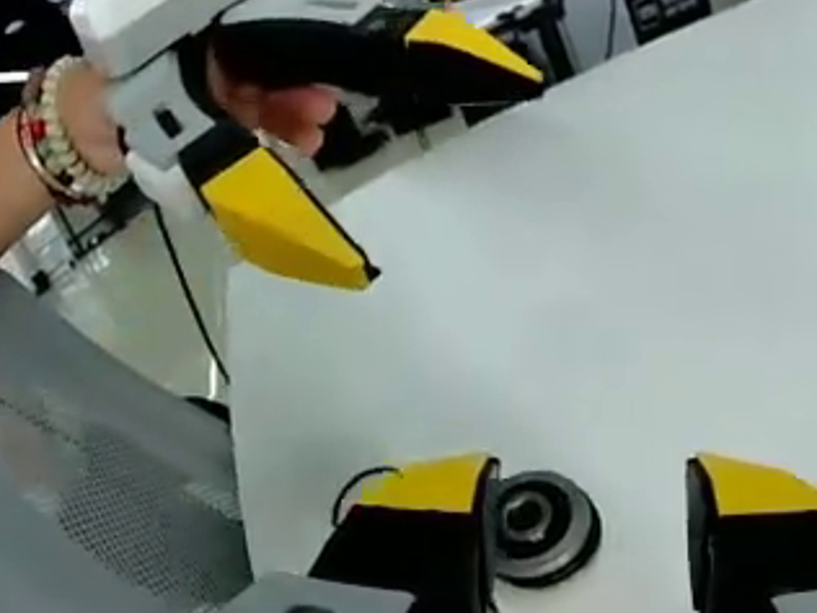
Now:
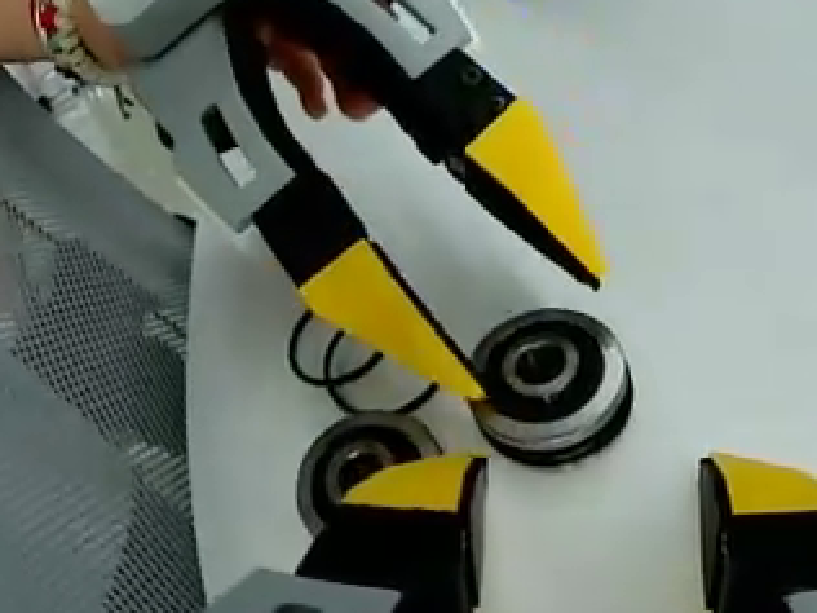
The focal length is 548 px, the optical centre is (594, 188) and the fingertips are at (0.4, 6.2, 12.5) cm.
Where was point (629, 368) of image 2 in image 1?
[595, 505]
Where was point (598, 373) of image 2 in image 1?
[568, 515]
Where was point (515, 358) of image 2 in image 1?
[506, 512]
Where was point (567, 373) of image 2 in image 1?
[545, 521]
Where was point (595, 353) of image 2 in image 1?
[565, 503]
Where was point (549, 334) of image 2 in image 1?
[529, 492]
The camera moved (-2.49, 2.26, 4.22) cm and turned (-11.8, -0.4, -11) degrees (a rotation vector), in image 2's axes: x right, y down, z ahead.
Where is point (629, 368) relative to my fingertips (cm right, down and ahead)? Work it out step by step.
Match in image 1: (595, 505)
Lens distortion: too large to triangulate
Estimated depth ≈ 14.3 cm
Right of the camera ≈ 1.0 cm
Down from the camera ≈ 4.9 cm
Offset = (right, down, depth) - fingertips = (1.0, 4.9, 14.3) - (0.4, 6.2, 12.5) = (0.6, -1.3, 1.8) cm
Is that point where the fingertips would close? no
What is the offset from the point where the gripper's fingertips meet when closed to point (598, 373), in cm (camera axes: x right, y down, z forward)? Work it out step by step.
Match in image 1: (568, 515)
Lens distortion: too large to triangulate
Estimated depth ≈ 13.3 cm
Right of the camera ≈ 0.1 cm
Down from the camera ≈ 4.7 cm
Offset = (right, down, depth) - fingertips = (0.1, 4.7, 13.3) - (0.4, 6.2, 12.5) = (-0.3, -1.5, 0.8) cm
Is that point where the fingertips would close? maybe
